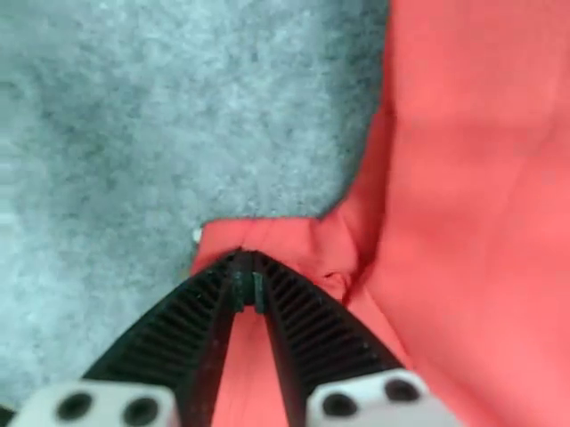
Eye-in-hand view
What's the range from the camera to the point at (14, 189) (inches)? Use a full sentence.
The image puts the point at (14, 189) at a depth of 4.6 inches.
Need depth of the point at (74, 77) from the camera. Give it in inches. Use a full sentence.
Seen from the camera, the point at (74, 77) lies at a depth of 4.0 inches.
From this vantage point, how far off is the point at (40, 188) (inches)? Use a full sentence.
From the viewpoint of this photo, the point at (40, 188) is 4.6 inches away.
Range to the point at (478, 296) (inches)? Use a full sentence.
Relative to the camera, the point at (478, 296) sits at a depth of 5.0 inches.
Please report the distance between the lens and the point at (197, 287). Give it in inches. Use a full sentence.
The depth of the point at (197, 287) is 4.3 inches.
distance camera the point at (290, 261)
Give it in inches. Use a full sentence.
The point at (290, 261) has a depth from the camera of 4.9 inches.
